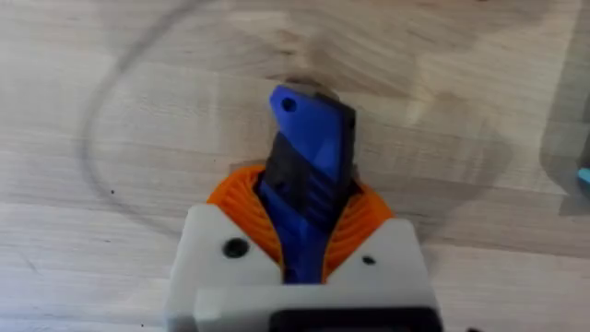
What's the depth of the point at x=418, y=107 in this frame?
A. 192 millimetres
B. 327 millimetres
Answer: A. 192 millimetres
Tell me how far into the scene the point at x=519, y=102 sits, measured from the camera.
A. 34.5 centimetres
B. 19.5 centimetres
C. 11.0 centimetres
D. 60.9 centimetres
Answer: B. 19.5 centimetres
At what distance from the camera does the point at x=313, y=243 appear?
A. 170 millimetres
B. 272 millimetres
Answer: A. 170 millimetres
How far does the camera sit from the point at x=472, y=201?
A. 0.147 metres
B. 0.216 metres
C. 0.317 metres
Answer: B. 0.216 metres
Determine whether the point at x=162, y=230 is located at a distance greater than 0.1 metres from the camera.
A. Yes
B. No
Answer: A. Yes
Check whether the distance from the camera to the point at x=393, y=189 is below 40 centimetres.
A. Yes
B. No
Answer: A. Yes
